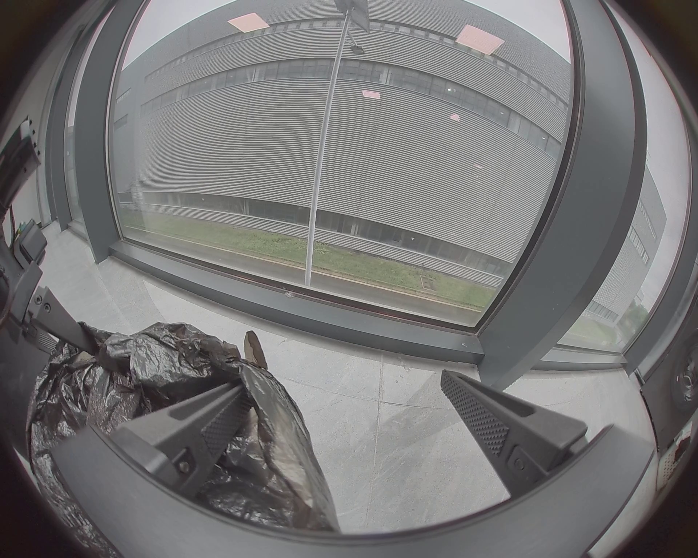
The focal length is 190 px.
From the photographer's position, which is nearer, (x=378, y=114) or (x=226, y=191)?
(x=378, y=114)

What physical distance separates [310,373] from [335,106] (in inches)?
19.54

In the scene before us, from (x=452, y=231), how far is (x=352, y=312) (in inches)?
10.89

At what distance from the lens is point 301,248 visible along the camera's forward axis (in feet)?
1.36

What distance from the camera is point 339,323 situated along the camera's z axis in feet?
1.30

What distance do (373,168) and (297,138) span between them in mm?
157

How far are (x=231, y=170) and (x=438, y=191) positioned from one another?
0.44m

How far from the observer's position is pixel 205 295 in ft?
1.39

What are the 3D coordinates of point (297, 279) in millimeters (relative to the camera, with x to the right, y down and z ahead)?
(-124, 2, 458)

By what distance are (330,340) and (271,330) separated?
13.5cm

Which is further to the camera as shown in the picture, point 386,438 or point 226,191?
point 226,191

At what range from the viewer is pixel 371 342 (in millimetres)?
397

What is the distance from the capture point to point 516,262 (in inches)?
13.09

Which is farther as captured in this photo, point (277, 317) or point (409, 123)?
point (277, 317)

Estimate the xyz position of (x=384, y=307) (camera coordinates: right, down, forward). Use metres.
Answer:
(0.088, 0.069, 0.447)

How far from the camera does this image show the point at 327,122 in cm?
27.8

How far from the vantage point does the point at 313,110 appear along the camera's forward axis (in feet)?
0.88

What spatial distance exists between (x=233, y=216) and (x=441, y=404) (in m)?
0.62

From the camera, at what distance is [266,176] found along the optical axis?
1.126 feet

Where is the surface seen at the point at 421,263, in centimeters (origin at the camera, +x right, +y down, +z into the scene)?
(15.9, -3.4, 38.7)

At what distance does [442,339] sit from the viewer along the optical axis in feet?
1.31
